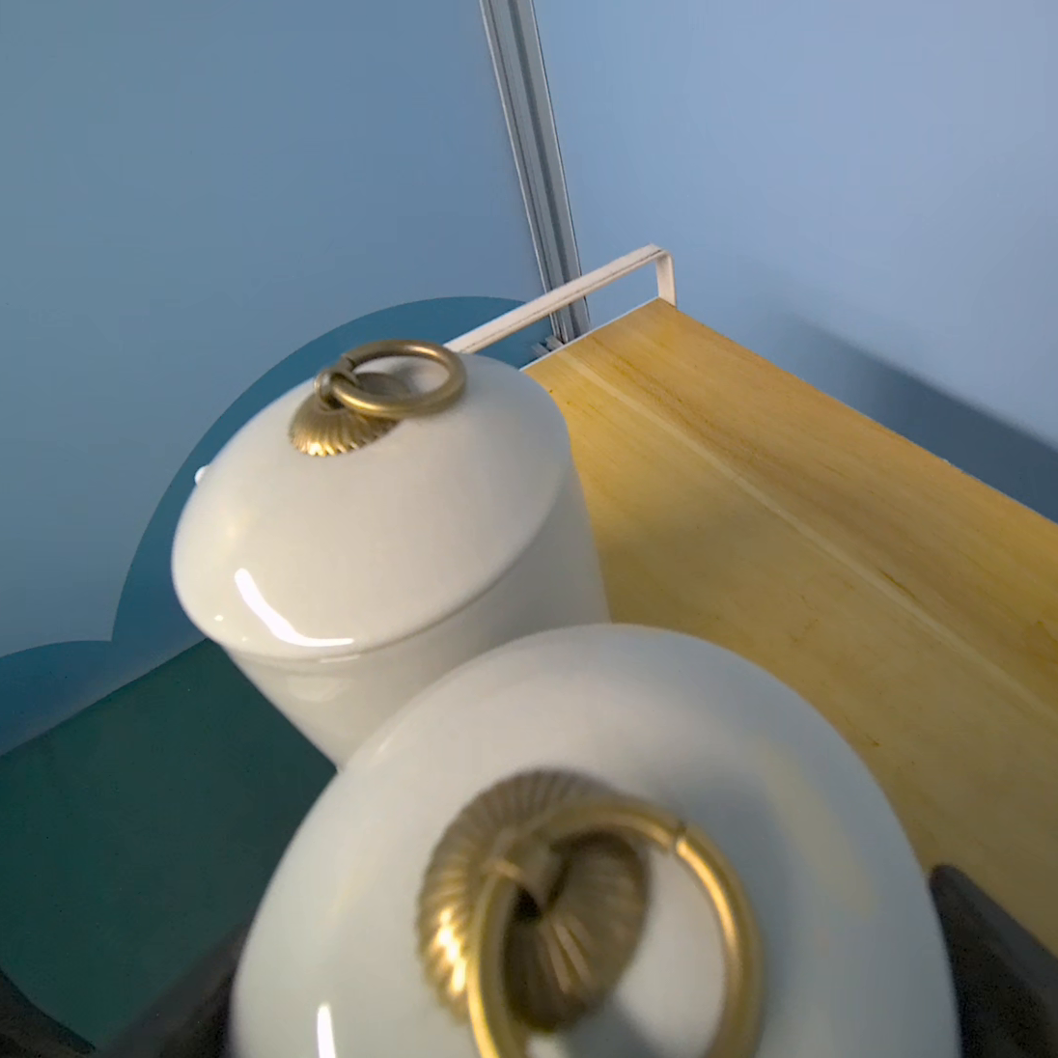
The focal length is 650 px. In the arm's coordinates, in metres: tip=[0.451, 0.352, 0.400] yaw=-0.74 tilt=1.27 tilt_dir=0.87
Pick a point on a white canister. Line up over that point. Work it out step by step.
White canister: pixel (384, 537)
Where the gripper would land: (614, 924)
Gap right in the picture ≈ -0.033 m
Gap up in the picture ≈ 0.042 m
Picture right, in the arm's axes = (cos(yaw), sin(yaw)) = (cos(-0.74), sin(-0.74)) = (0.738, -0.674)
Picture up, in the arm's axes = (-sin(yaw), cos(yaw)) = (0.674, 0.738)
Move = gap right * picture right + gap up * picture up = -0.033 * (0.738, -0.674) + 0.042 * (0.674, 0.738) = (0.004, 0.053) m
Goal = tip + move = (0.451, 0.352) + (0.004, 0.053) = (0.455, 0.405) m
Length of the move = sqrt(0.004^2 + 0.053^2) = 0.053 m
Lined up to begin with (within 0.02 m)? 0.053 >= 0.02, so no
